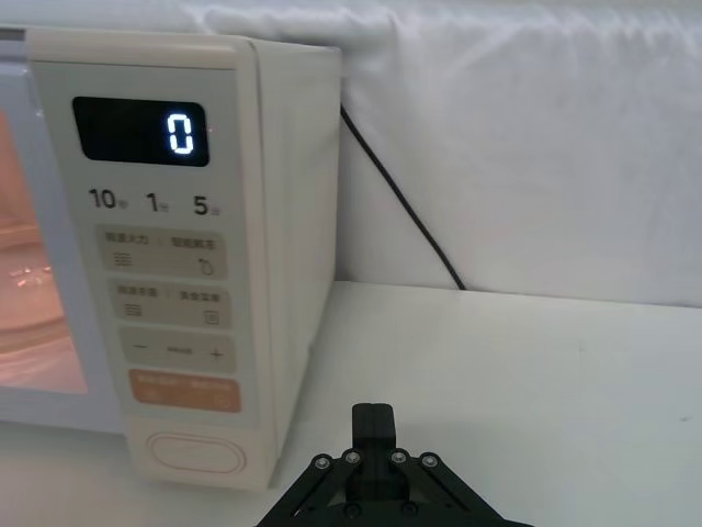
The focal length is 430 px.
1. Locate a button with one point.
x=192, y=452
2. Give the depth of the spot at pixel x=484, y=228 relative to the camera.
48.0 cm.
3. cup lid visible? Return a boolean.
False
4. the depth at the spot at pixel x=340, y=192?
48.2 cm.
